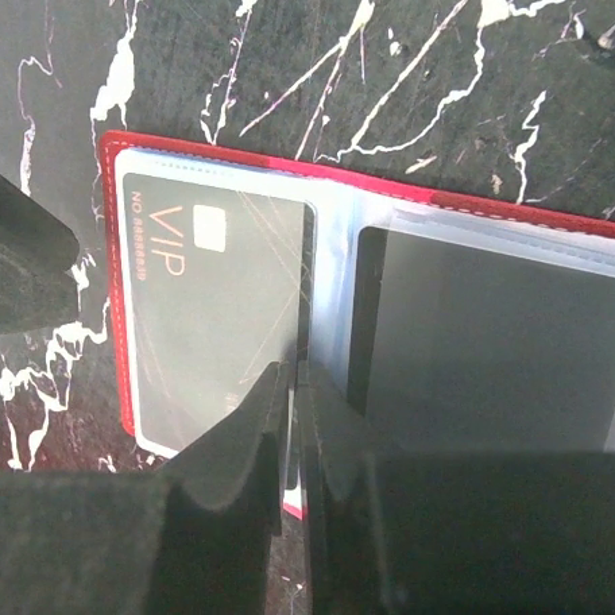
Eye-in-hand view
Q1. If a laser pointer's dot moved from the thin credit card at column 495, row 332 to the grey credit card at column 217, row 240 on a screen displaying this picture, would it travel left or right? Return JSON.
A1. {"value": "left"}

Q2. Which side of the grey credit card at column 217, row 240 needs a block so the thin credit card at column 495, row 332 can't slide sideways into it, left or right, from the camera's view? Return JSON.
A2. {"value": "right"}

